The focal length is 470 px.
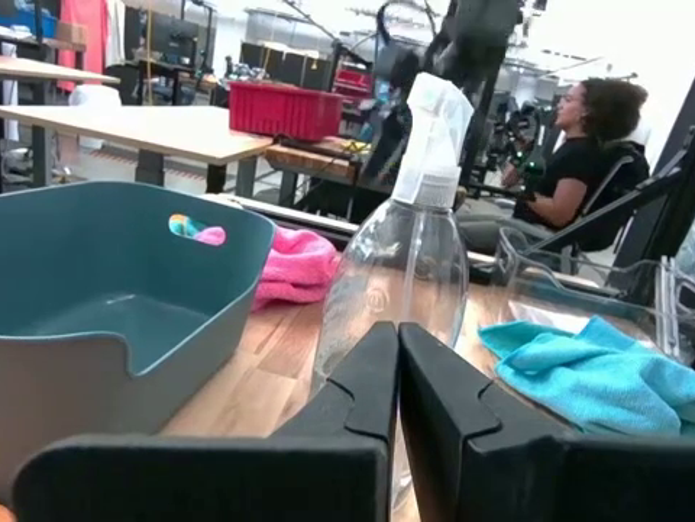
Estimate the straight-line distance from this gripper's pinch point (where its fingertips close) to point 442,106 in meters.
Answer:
0.160

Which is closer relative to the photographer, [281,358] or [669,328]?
[281,358]

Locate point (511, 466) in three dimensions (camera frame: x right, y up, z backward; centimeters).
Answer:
(1.7, -2.2, -4.9)

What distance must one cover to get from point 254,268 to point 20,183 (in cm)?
375.1

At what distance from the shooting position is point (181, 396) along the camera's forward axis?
0.336 metres

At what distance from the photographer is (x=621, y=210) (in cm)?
68.5

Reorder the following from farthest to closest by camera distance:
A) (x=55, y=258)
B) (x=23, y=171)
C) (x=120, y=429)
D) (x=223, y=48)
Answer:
(x=223, y=48) > (x=23, y=171) > (x=55, y=258) > (x=120, y=429)

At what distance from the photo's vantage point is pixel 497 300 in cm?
69.4

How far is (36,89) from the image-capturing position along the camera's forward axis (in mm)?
3205

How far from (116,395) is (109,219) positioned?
0.256 metres

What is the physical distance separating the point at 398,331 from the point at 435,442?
2.9 centimetres

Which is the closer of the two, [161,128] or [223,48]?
[161,128]

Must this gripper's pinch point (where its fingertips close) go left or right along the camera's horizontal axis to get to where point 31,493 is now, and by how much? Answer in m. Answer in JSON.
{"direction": "left", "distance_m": 0.036}

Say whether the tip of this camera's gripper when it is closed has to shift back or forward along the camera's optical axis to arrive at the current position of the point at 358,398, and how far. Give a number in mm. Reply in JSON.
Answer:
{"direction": "back", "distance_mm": 41}

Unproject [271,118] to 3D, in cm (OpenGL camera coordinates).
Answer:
(-33.9, 63.7, -210.8)

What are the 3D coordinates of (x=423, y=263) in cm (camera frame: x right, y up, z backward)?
(3.6, -0.1, -22.4)

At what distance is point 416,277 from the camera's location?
22.4cm

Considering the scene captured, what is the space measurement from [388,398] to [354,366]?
0.012 m

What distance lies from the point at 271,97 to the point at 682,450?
7.238 feet

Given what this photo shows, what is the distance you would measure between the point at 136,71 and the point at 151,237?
16.385ft

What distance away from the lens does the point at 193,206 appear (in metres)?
0.452

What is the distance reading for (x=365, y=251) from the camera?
0.232 metres

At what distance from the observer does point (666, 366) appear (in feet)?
1.366

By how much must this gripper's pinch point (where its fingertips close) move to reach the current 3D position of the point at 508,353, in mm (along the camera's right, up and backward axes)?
(170, -84, -415)

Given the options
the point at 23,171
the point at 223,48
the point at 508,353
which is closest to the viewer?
the point at 508,353

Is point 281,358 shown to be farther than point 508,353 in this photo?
No

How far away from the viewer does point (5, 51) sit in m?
3.489
